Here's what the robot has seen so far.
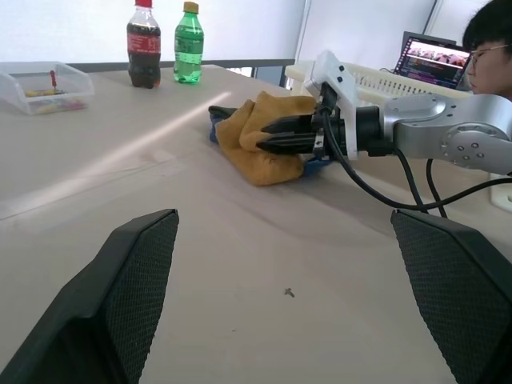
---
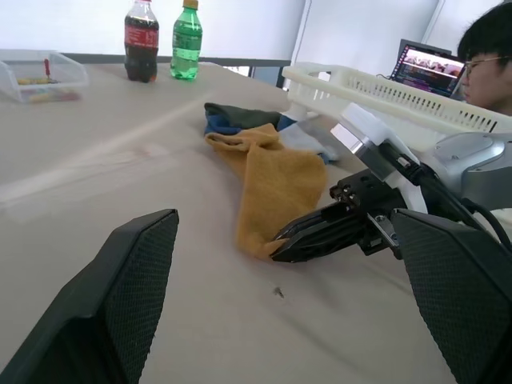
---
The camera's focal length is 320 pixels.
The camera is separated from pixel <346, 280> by 24.3 cm.
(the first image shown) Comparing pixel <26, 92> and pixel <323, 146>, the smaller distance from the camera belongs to pixel <323, 146>.
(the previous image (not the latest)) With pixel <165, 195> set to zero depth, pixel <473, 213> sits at 7.5 cm.
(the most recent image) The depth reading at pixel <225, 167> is 37.0 cm.
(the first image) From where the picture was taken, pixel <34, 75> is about 46.5 cm away.
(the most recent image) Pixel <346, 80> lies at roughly 65.9 cm from the camera.
